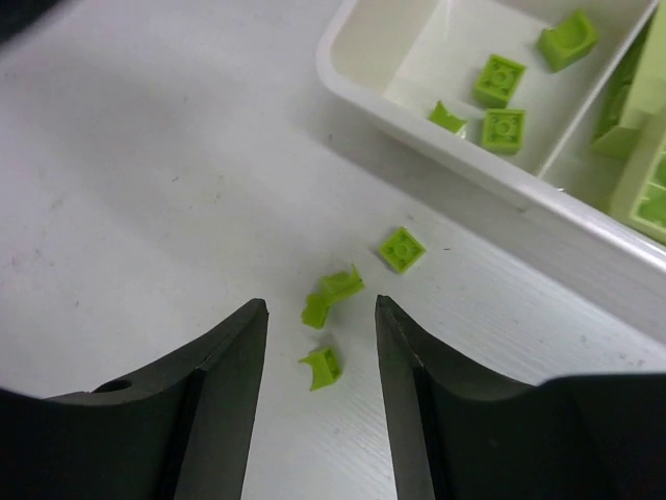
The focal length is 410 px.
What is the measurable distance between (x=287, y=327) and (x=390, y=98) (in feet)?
0.41

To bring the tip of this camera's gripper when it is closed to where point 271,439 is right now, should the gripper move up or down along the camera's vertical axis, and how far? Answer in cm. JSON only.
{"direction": "down", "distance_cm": 7.8}

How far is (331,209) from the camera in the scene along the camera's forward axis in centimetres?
20.9

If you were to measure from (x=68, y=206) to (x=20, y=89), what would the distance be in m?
0.09

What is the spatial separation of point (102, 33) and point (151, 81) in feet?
0.16

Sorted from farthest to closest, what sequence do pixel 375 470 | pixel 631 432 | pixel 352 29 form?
pixel 375 470 → pixel 352 29 → pixel 631 432

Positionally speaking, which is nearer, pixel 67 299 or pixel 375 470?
pixel 375 470

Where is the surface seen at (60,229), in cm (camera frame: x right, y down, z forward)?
(-17.0, -1.4, 25.2)

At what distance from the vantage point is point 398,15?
170 millimetres

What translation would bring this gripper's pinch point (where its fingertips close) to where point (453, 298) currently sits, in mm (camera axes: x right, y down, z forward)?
(61, 2, 44)

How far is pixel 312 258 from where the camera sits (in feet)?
0.69

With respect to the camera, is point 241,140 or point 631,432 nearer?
point 631,432

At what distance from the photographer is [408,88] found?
0.646 feet

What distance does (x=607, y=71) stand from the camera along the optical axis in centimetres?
14.2

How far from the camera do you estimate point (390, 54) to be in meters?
0.18

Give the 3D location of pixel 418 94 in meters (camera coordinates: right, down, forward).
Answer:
(0.040, -0.076, 0.196)

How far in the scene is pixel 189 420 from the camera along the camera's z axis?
0.07 m

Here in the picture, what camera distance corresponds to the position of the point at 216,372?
8.3 cm

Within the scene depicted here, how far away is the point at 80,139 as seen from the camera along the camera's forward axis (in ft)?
0.82

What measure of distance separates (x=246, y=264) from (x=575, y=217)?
0.509 feet

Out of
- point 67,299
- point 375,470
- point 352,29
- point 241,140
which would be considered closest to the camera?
point 352,29

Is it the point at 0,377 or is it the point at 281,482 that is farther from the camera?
the point at 0,377

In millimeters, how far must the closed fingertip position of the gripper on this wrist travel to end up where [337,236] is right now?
65

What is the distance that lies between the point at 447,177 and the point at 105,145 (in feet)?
0.66

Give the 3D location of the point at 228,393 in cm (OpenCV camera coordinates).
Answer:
(-2.3, 3.0, 8.9)

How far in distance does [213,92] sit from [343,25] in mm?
109

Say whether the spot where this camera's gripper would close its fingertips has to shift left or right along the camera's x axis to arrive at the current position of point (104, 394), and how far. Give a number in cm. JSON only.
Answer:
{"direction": "left", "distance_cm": 3.2}
